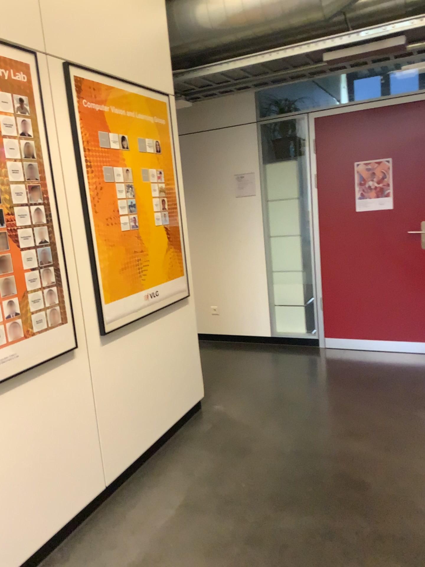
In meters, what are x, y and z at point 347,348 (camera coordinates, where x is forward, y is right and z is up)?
(4.30, 1.25, -0.65)

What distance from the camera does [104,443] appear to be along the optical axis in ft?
7.79

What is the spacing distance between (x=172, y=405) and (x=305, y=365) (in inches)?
58.8

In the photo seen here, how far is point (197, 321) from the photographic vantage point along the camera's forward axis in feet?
16.2

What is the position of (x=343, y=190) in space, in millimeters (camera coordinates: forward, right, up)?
(4145, 1165, 768)

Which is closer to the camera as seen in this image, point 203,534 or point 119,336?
point 203,534

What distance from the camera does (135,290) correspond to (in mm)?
2592

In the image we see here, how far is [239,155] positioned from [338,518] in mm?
3292

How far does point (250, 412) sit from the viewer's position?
324cm

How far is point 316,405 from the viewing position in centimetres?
325

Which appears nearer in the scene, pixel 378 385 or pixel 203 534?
pixel 203 534

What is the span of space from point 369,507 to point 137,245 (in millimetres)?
1747

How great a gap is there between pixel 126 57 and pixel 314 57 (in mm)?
1224

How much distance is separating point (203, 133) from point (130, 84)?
6.95ft

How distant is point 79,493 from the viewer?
86.9 inches

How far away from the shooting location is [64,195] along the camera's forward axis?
2107 millimetres

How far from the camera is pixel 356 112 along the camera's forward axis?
3.98m

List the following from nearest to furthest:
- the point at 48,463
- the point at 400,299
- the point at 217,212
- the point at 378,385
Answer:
the point at 48,463, the point at 378,385, the point at 400,299, the point at 217,212

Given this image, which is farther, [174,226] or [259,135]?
[259,135]

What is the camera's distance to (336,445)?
107 inches

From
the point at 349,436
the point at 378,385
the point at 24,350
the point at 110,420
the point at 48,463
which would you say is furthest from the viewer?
the point at 378,385

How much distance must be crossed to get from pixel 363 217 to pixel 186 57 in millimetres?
1984

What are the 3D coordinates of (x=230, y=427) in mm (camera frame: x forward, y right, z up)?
(3047, 121, -977)
